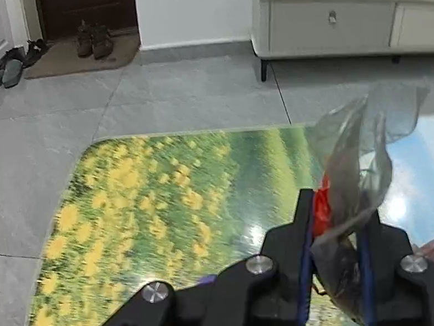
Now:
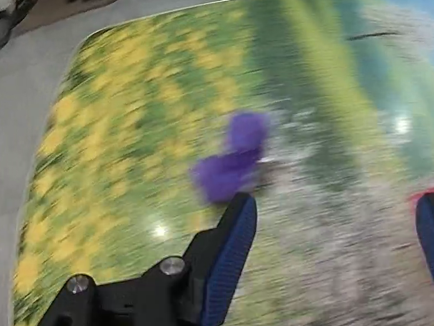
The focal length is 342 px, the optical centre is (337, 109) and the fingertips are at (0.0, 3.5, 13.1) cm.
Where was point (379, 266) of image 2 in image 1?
out of view
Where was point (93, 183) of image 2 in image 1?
[90, 297]
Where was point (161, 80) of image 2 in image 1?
[151, 213]
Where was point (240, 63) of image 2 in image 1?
[220, 209]
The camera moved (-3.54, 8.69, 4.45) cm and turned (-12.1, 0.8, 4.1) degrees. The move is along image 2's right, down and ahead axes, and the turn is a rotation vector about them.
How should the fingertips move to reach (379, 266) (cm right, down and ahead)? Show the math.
Same point in image 1: out of view, so can't triangulate
Estimated depth ≈ 18.9 cm
Right of the camera ≈ 2.5 cm
Down from the camera ≈ 9.4 cm
Offset = (right, down, depth) - fingertips = (2.5, 9.4, 18.9) - (0.0, 3.5, 13.1) = (2.5, 5.9, 5.8) cm
If I closed now, would that point be between the fingertips? no
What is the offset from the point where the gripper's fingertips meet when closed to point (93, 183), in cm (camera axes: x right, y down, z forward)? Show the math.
Same point in image 1: (90, 297)
Lens distortion: too large to triangulate
Estimated depth ≈ 21.3 cm
Right of the camera ≈ -19.1 cm
Down from the camera ≈ 5.7 cm
Offset = (right, down, depth) - fingertips = (-19.1, 5.7, 21.3) - (0.0, 3.5, 13.1) = (-19.1, 2.2, 8.2) cm
If I closed now, would that point be between the fingertips? no
